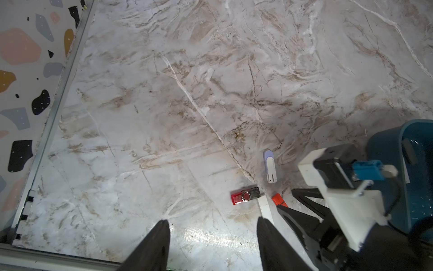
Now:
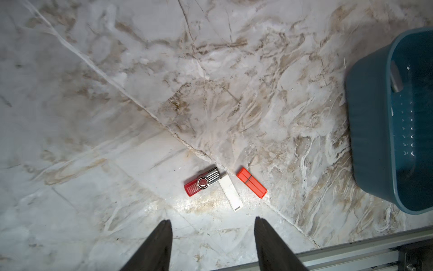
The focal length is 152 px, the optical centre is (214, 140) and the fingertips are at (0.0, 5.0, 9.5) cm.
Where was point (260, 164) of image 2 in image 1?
[291, 195]
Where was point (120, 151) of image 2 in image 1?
[192, 157]
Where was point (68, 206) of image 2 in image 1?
[148, 187]
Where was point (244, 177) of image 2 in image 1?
[278, 201]
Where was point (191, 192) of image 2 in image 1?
[235, 202]
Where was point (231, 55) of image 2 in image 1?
[279, 110]
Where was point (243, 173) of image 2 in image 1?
[277, 198]
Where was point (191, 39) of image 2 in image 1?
[254, 95]
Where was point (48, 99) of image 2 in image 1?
[159, 113]
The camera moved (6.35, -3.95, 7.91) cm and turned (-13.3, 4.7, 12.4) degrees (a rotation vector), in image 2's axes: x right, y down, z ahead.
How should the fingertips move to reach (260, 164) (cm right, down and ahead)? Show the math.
Same point in image 1: (291, 195)
Lens distortion: small, but non-square pixels can throw off triangulation
Depth by eye ≈ 24.5 cm
Right of the camera ≈ 7.5 cm
Down from the camera ≈ 3.6 cm
Offset = (right, down, depth) - fingertips = (7.5, 3.6, 24.5) - (0.0, 5.0, 9.5) = (7.5, -1.4, 15.0) cm
Is that point where the fingertips would close? no
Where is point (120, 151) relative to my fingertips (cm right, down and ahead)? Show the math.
Same point in image 1: (192, 157)
Lens distortion: small
Without the rotation = (192, 157) rotated by (13.3, -4.7, -12.4) degrees = (180, 128)
Parallax in x = 180 - 120 = 60 px
Pixels from centre = 180 - 214 = -34 px
Depth = (focal length × move right - pixels from centre × move ahead) / parallax = (152 × 6.35 - (-34) × 7.91) / 60 = (965.2 - (-268.94)) / 60 = 1234.14 / 60 = 20.6 cm
Right of the camera = (x - centre x) × depth / focal length = (120 - 214) × 20.6 / 152 = -12.7 cm
Down from the camera = (y - centre y) × depth / focal length = (151 - 140) × 20.6 / 152 = 1.5 cm
Offset = (right, down, depth) - fingertips = (-12.7, 1.5, 20.6) - (0.0, 5.0, 9.5) = (-12.7, -3.5, 11.1) cm
Is that point where the fingertips would close? no
